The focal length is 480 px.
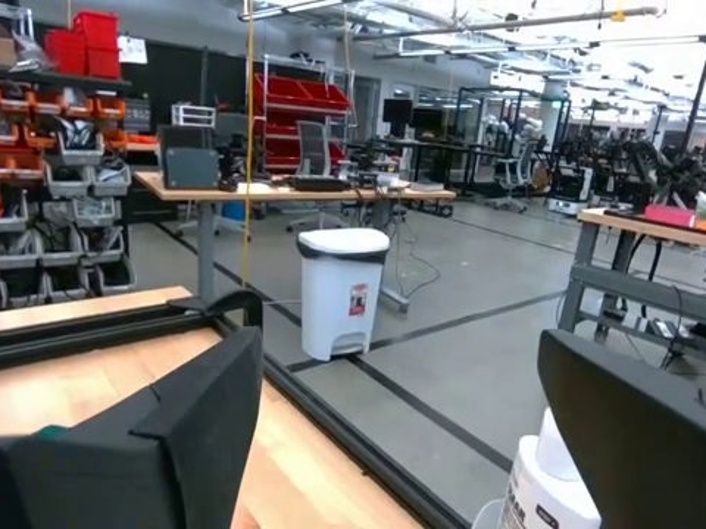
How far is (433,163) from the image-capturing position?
5.753 metres

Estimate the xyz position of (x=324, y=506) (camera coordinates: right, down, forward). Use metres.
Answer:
(-0.025, 0.209, 0.409)

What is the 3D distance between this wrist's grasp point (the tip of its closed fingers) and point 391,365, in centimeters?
230.4

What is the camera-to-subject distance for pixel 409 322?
289.0 centimetres

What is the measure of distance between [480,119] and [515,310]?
122.51 inches

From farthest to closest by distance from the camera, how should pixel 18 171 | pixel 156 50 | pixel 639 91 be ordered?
pixel 639 91 → pixel 156 50 → pixel 18 171

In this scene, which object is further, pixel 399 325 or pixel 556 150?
pixel 556 150

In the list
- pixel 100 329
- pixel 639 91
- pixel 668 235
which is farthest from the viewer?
pixel 639 91

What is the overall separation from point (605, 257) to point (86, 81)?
106.81 inches

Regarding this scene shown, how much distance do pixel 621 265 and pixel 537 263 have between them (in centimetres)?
176.5

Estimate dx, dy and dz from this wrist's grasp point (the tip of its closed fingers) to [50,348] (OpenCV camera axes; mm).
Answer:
(-391, 87, 489)

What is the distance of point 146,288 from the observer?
116.10 inches

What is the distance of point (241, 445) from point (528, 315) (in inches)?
130.22

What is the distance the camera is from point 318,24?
5297mm

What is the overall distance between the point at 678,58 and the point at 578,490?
5957 mm

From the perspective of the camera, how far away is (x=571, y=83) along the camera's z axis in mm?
5298

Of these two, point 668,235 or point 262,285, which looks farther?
point 262,285

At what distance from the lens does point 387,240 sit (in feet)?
7.606

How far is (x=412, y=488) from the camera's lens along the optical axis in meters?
0.414

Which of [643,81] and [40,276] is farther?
[643,81]

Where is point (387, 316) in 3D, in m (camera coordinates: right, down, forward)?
(0.215, 0.323, 2.935)

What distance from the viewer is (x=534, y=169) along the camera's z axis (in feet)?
18.717

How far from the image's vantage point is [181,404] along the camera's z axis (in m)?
0.068

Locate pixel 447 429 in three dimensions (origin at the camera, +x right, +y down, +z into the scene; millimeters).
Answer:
(382, 664, 1893)

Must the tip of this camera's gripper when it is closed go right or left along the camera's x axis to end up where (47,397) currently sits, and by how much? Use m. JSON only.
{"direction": "left", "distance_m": 0.349}

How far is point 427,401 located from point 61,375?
1.720m

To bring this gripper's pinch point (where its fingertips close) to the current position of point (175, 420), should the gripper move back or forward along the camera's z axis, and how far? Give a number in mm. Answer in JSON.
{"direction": "back", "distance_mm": 45}
